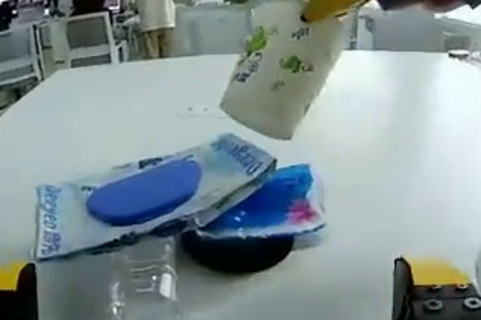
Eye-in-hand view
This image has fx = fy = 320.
Question: I'm curious how wide the paper cup is. Give it in cm. Number only.
Answer: 5.4

Question: From this vantage point, how far off is the paper cup? Give it in cm. Number only.
Answer: 19.0

